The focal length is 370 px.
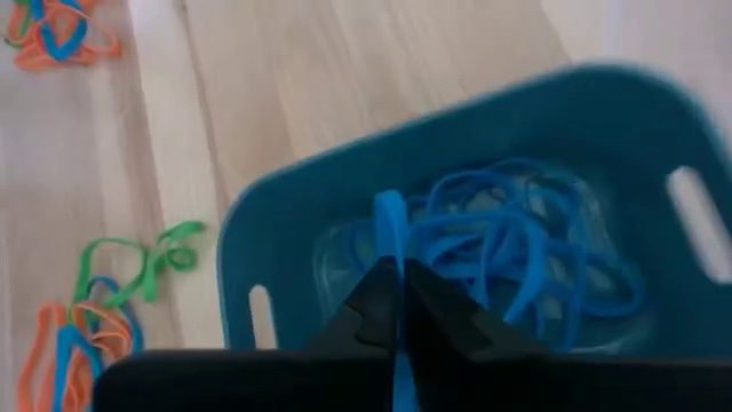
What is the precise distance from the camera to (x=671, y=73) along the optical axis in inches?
5.90

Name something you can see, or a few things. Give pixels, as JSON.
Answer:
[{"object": "blue band", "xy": [390, 223]}]

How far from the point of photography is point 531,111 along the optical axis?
0.396 ft

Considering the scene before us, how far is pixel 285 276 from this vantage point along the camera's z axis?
0.161 metres

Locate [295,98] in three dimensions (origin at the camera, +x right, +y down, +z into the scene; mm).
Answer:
(-40, -61, 207)

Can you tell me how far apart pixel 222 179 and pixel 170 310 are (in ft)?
0.264

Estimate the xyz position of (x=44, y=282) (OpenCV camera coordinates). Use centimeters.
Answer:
(-21.8, 5.0, 24.7)

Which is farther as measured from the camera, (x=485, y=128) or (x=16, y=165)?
(x=16, y=165)

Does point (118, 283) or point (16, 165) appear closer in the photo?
point (118, 283)

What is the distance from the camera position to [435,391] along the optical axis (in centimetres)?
7.4

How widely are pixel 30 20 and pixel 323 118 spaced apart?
274 mm

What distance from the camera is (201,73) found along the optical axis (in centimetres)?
23.3

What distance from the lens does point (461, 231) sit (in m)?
0.148

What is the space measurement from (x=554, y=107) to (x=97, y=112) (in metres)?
0.289

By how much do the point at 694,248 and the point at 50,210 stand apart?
35.3cm

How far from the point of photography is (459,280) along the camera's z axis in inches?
5.94

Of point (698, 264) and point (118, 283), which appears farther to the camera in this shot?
point (118, 283)

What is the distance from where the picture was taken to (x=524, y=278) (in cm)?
14.2
